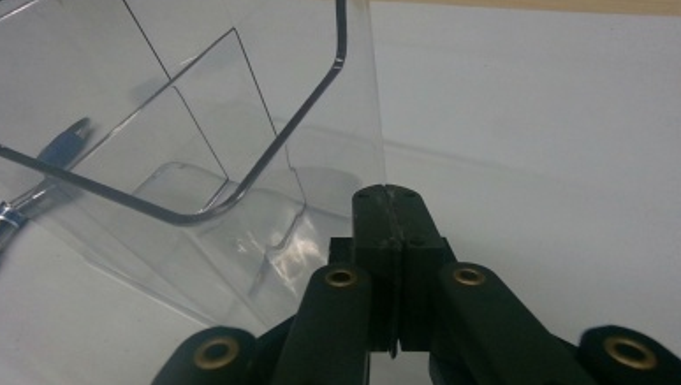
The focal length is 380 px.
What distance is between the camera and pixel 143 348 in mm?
137

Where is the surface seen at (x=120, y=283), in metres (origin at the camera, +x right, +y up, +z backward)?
(-0.089, -0.037, -0.156)

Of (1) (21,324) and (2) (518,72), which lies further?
(2) (518,72)

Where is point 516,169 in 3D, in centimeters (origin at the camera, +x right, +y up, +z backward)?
(7.4, 1.0, -15.8)

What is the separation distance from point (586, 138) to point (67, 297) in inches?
8.95

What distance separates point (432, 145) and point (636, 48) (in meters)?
0.124

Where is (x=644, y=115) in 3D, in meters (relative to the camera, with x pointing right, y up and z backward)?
(0.134, 0.034, -0.164)

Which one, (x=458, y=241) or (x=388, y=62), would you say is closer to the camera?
(x=458, y=241)

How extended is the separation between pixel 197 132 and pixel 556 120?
0.603ft

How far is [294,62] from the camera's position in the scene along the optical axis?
0.805 ft

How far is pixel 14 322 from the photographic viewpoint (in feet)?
0.505

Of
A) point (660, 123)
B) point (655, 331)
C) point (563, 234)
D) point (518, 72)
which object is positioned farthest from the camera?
point (518, 72)

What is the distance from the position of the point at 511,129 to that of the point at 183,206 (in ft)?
0.510

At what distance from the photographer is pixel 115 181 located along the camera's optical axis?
199 mm

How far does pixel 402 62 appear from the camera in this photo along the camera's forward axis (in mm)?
222

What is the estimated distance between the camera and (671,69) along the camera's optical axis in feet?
0.586

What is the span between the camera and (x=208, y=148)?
205mm

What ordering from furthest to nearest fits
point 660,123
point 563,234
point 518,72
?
point 518,72 > point 660,123 > point 563,234

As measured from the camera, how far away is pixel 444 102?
19.3 centimetres

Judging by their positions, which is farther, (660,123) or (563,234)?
(660,123)

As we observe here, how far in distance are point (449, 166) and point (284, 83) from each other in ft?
0.390

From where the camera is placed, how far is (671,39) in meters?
0.192

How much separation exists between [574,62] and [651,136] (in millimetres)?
59
